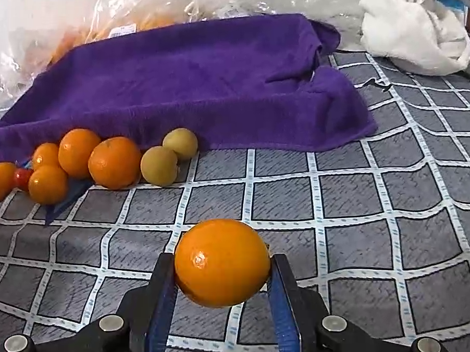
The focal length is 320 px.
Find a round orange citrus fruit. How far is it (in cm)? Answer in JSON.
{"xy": [223, 262], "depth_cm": 9.9}
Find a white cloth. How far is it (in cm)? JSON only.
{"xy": [408, 27], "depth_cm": 25.2}
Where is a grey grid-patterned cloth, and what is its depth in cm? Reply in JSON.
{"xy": [388, 222], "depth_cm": 16.7}
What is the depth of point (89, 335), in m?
0.069
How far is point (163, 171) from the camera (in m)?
0.216
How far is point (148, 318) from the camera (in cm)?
7.8
